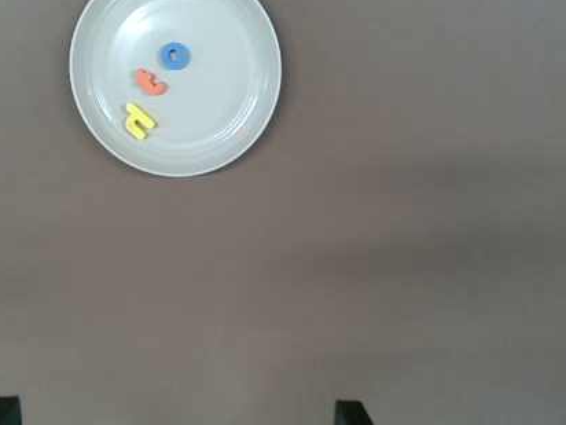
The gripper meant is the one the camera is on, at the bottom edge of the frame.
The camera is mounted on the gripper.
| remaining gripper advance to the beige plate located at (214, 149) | 381 millimeters |
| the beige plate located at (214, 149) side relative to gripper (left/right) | right |
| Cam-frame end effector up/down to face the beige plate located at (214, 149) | up |
